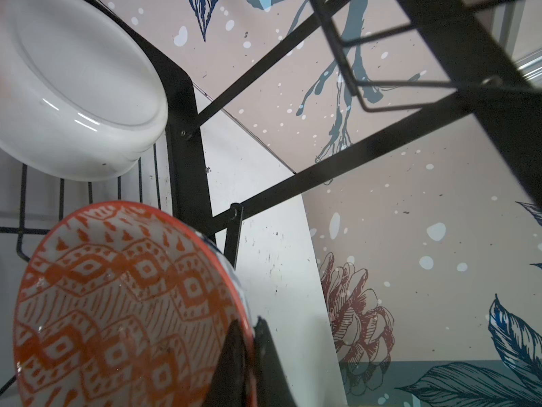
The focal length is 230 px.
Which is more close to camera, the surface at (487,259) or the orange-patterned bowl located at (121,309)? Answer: The orange-patterned bowl located at (121,309)
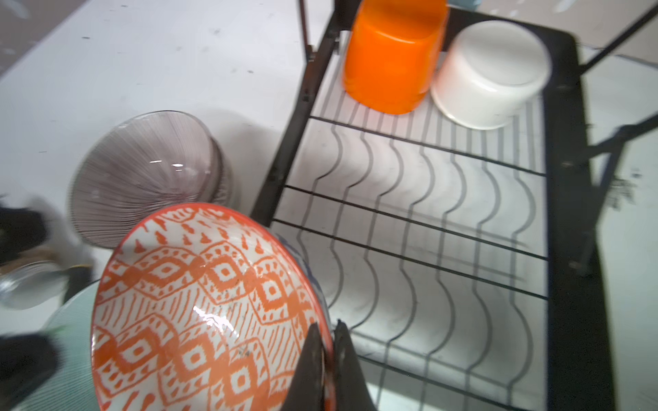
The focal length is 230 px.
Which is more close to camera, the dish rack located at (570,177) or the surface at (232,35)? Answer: The dish rack located at (570,177)
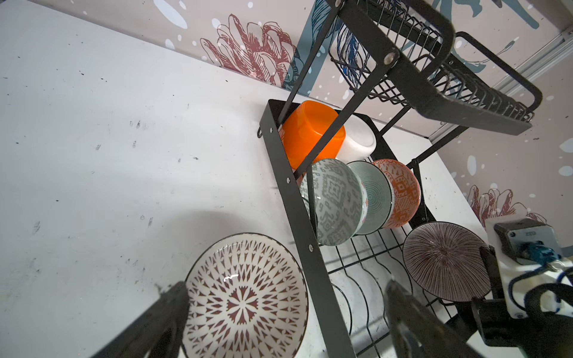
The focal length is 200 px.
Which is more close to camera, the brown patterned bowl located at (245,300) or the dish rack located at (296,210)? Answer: The brown patterned bowl
